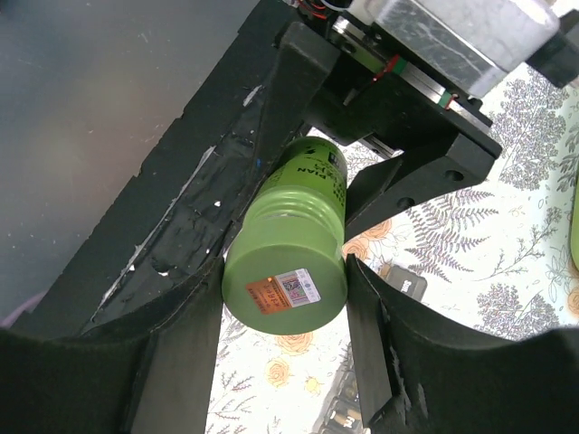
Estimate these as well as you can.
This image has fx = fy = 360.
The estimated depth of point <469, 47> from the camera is 0.09 meters.
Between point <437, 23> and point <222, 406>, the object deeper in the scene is point <222, 406>.
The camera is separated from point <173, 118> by 0.40 meters.
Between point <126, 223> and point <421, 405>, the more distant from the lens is point <126, 223>.
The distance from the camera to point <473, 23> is 0.09 meters.
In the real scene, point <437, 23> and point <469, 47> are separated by 0.01 meters, point to point.
